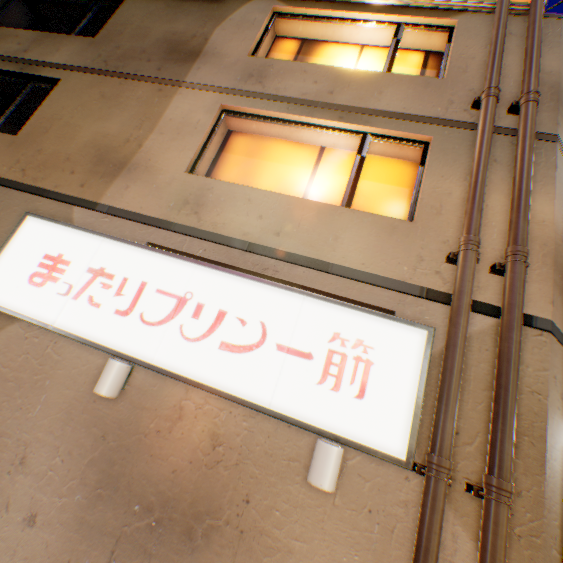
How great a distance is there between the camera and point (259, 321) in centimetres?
402

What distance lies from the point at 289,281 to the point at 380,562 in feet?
10.2

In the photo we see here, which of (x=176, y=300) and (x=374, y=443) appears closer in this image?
(x=374, y=443)

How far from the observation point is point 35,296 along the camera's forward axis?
4420 millimetres

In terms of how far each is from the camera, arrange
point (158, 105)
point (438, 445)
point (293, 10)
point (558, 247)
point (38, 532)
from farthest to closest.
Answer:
point (293, 10)
point (158, 105)
point (558, 247)
point (38, 532)
point (438, 445)

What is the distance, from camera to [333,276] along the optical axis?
441 centimetres

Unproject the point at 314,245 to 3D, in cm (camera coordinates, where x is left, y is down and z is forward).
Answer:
(-47, -52, 460)

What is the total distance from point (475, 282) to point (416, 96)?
11.2 ft

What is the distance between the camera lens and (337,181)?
5667mm

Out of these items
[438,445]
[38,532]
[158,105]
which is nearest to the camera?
[438,445]

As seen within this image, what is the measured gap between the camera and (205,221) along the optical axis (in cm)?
491

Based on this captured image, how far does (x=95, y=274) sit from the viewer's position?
447 centimetres

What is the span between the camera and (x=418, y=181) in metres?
4.97

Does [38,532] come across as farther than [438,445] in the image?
Yes

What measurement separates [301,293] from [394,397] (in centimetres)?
157

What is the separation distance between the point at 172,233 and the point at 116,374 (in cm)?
217

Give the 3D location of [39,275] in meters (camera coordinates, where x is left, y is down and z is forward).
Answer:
(3.53, -0.09, 4.54)

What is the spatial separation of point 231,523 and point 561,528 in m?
3.53

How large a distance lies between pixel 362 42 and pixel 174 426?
821 cm

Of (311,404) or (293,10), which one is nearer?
(311,404)

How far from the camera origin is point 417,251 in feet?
14.6

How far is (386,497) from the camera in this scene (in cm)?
347

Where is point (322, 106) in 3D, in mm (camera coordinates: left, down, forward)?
(-716, -3094, 5569)
